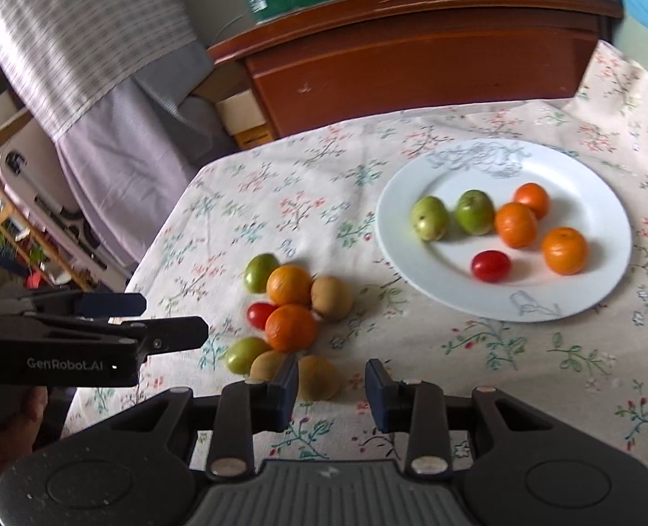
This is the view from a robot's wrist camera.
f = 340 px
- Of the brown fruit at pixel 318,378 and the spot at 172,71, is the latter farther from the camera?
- yes
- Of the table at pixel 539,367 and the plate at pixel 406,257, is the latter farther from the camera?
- yes
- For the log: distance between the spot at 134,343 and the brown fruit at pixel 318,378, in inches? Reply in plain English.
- Straight-line distance, the spot at 134,343 to the brown fruit at pixel 318,378: 4.0 inches.
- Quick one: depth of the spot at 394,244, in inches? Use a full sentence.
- The camera is separated from the spot at 394,244 by 9.3 inches.
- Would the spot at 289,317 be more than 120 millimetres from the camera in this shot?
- yes
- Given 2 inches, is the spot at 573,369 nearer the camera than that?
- no
